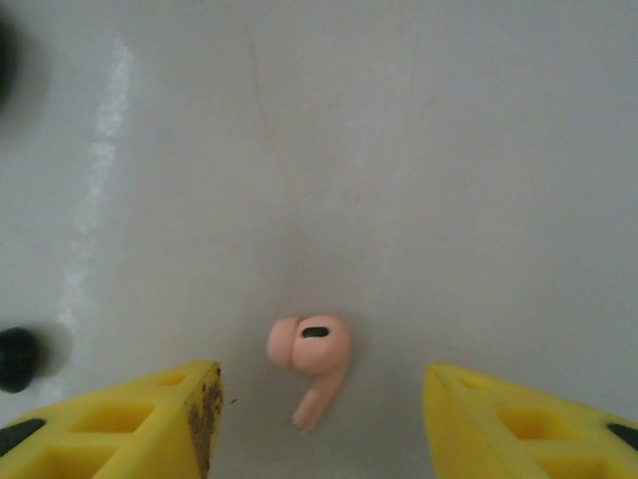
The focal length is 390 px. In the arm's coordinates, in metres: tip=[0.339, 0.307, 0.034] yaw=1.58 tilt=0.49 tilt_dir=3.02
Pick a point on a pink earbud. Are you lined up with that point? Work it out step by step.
Pink earbud: at (313, 344)
Spot straight below the gripper: (320, 370)
Error right in the picture ≈ -0.002 m
Error up in the picture ≈ 0.006 m
Picture right, in the arm's axes = (cos(yaw), sin(yaw)) = (cos(1.58), sin(1.58)) = (-0.009, 1.000)
Picture up, in the arm's axes = (-sin(yaw), cos(yaw)) = (-1.000, -0.009)
Move = error right * picture right + error up * picture up = -0.002 * (-0.009, 1.000) + 0.006 * (-1.000, -0.009) = (-0.006, -0.002) m
Target = tip + move = (0.339, 0.307) + (-0.006, -0.002) = (0.333, 0.305) m
Distance to move = sqrt((-0.006)^2 + (-0.002)^2) = 0.006 m
Lined up (within 0.02 m)? 0.006 < 0.02, so yes
